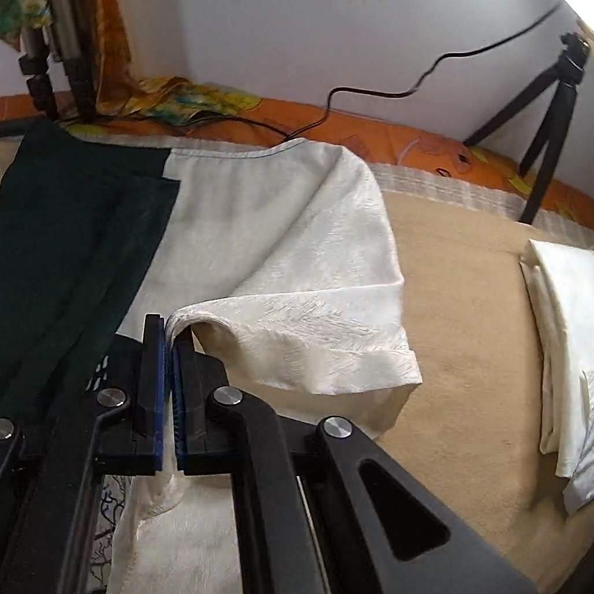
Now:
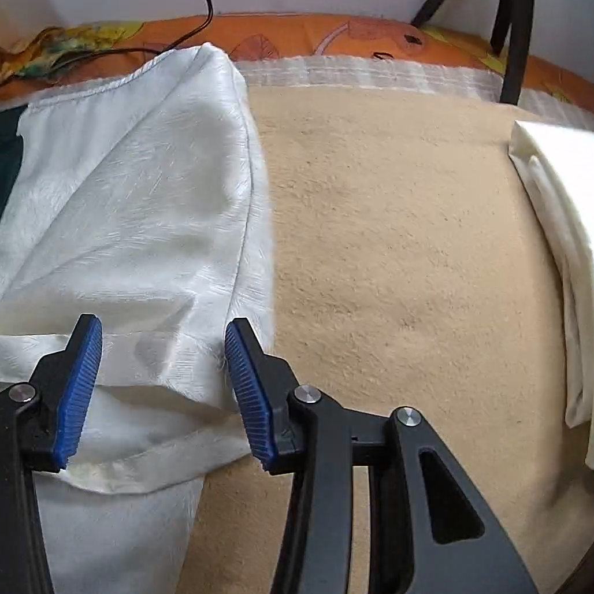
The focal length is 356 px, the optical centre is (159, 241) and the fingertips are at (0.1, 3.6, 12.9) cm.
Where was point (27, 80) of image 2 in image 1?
[158, 122]
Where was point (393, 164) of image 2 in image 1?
[445, 260]
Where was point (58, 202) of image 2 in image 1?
[215, 247]
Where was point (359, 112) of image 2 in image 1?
[427, 219]
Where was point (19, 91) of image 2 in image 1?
[150, 130]
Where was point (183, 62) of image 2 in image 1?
[315, 154]
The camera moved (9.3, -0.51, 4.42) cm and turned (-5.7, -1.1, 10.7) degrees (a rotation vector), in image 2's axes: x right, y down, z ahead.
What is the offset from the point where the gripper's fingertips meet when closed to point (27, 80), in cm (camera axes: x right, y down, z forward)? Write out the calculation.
In image 1: (158, 122)
Lens distortion: too large to triangulate
Estimated depth ≈ 26.0 cm
Right of the camera ≈ -11.0 cm
Down from the camera ≈ -13.5 cm
Offset = (right, down, depth) - fingertips = (-11.0, -13.5, 26.0) - (0.1, 3.6, 12.9) = (-11.1, -17.1, 13.1) cm
Would closing now pinch that exact spot? no
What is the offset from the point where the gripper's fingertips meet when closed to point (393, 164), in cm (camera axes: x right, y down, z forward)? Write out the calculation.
In image 1: (445, 260)
Lens distortion: too large to triangulate
Estimated depth ≈ 14.7 cm
Right of the camera ≈ 11.7 cm
Down from the camera ≈ -3.9 cm
Offset = (right, down, depth) - fingertips = (11.7, -3.9, 14.7) - (0.1, 3.6, 12.9) = (11.6, -7.5, 1.8) cm
Would closing now pinch that exact spot? no
